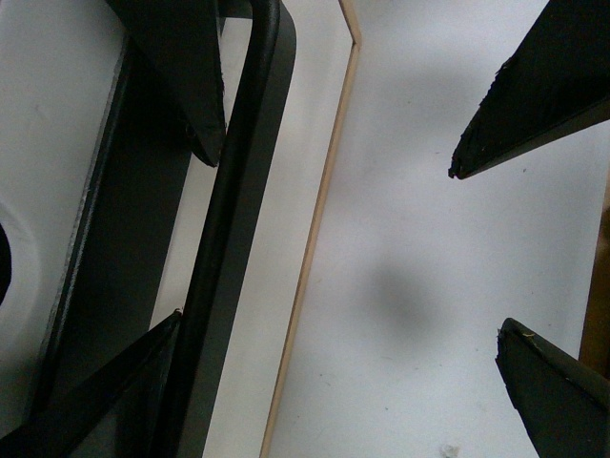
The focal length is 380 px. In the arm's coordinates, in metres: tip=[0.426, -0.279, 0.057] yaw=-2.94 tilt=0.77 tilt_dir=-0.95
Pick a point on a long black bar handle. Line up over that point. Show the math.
Long black bar handle: at (233, 219)
Going straight down, the gripper lands at: (399, 306)
Gap right in the image ≈ -0.016 m
Gap up in the image ≈ 0.021 m
Image right, in the arm's axes = (cos(yaw), sin(yaw)) = (cos(-2.94), sin(-2.94)) = (-0.980, -0.200)
Image up, in the arm's axes = (-sin(yaw), cos(yaw)) = (0.200, -0.980)
Move = gap right × image right + gap up × image up = -0.016 × (-0.980, -0.200) + 0.021 × (0.200, -0.980) = (0.020, -0.017) m
Target = tip + move = (0.426, -0.279) + (0.020, -0.017) = (0.446, -0.296) m
Distance to move = √(0.020² + (-0.017)²) = 0.026 m
Lined up before the move (within 0.02 m)? 0.026 ≥ 0.02, so no
